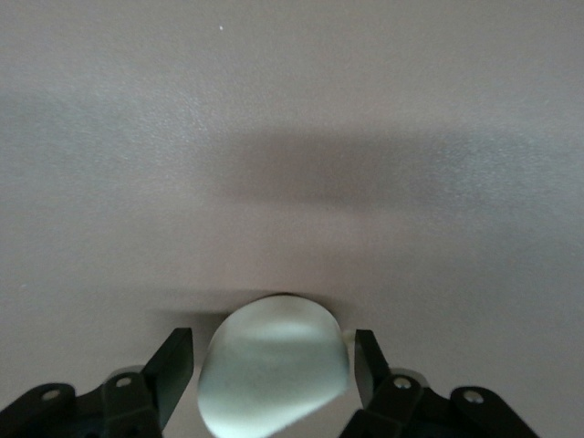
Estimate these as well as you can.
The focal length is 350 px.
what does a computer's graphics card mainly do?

renders images for the display

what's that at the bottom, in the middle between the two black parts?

a smooth, rounded whitish object

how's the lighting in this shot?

it's fairly dim and uneven, with soft shadows on the surface.

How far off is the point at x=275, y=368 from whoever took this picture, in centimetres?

13.2

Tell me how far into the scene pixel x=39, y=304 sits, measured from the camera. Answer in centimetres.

15.1

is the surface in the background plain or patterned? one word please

plain

